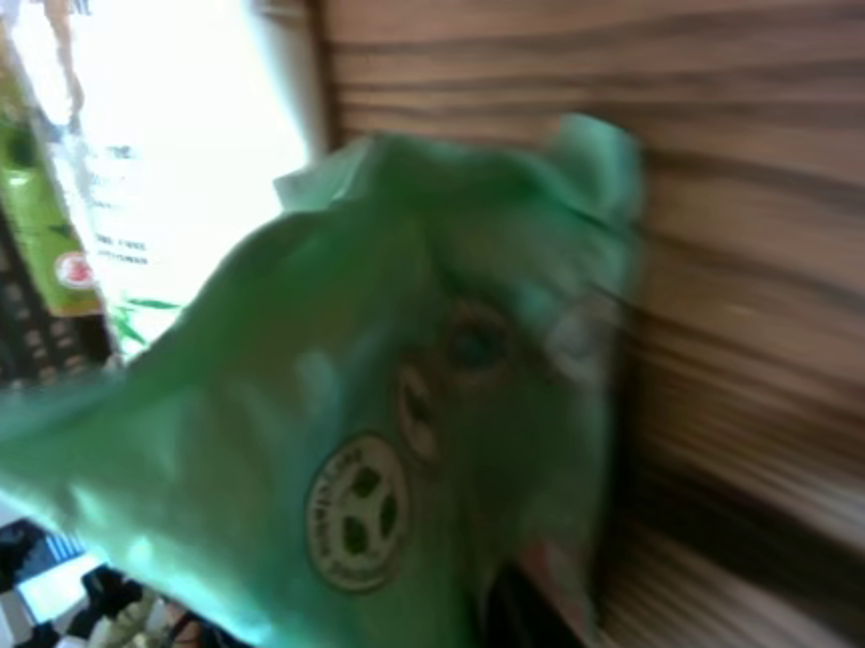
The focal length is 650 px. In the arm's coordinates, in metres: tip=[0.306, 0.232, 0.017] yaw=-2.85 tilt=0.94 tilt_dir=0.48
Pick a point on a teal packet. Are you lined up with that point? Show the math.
Teal packet: pixel (344, 442)
Spot straight below the gripper: (521, 536)
Error right in the image ≈ -0.001 m
Error up in the image ≈ 0.034 m
Image right, in the arm's axes = (cos(yaw), sin(yaw)) = (cos(-2.85), sin(-2.85)) = (-0.958, -0.287)
Image up, in the arm's axes = (-sin(yaw), cos(yaw)) = (0.287, -0.958)
Move = error right * image right + error up * image up = -0.001 * (-0.958, -0.287) + 0.034 * (0.287, -0.958) = (0.011, -0.032) m
New position = tip + move = (0.306, 0.232) + (0.011, -0.032) = (0.317, 0.200) m
Distance to move = sqrt(0.011^2 + (-0.032)^2) = 0.034 m
Lined up (within 0.02 m)? 0.034 >= 0.02, so no
